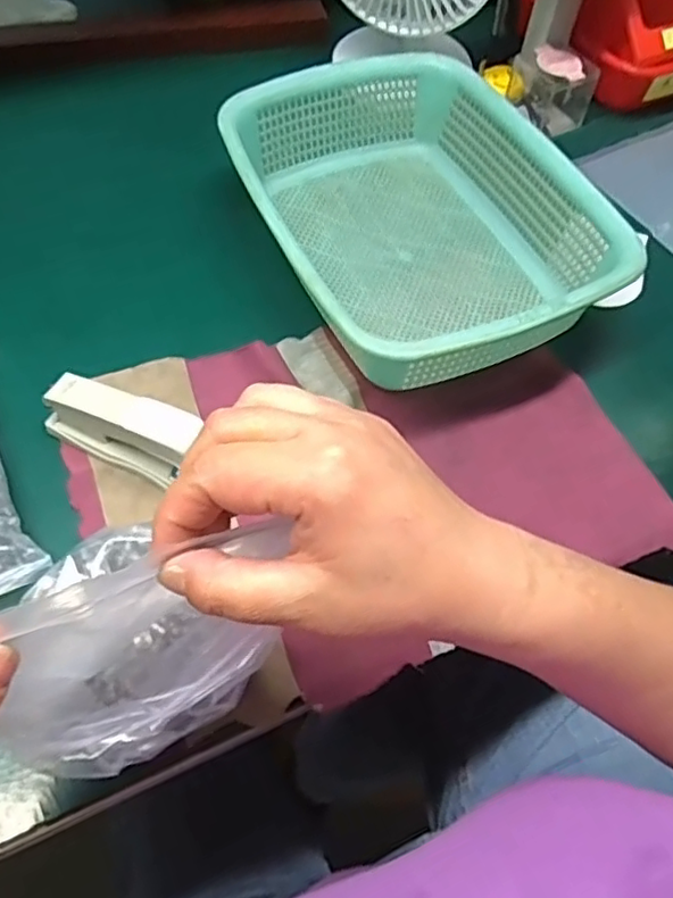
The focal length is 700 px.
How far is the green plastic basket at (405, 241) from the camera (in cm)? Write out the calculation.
Edge pixels: (324, 63), (502, 363)
Physical span ≈ 26.2 cm
Span in the image = √((502 - 324)² + (363 - 63)²) = 349 px
Depth = focal length × physical span / span in the image = 700 × 26.2 / 349 = 52.6 cm
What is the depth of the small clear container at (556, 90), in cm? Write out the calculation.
Edge pixels: (550, 45), (550, 137)
Physical span ≈ 8.6 cm
Span in the image = 137 - 45 = 92 px
Depth = focal length × physical span / span in the image = 700 × 8.6 / 92 = 65.4 cm
